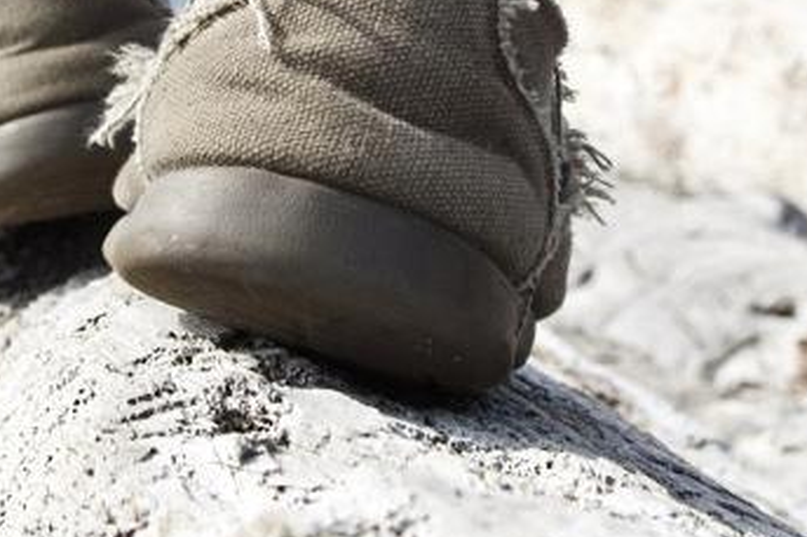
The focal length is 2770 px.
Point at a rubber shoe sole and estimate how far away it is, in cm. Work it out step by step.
Position in the image: (327, 275)
Endpoints: (130, 214), (533, 341)
Size in pixels = √((533 - 130)² + (341 - 214)²) = 423 px
Actual size ≈ 10.5 cm
Distance from the camera = focal length · actual size / size in pixels = 2770 · 10.5 / 423 = 68.8 cm
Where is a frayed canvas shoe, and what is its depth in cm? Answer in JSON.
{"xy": [357, 141], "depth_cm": 69.1}
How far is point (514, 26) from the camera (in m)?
0.725
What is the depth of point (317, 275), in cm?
67.8
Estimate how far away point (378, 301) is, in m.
0.679
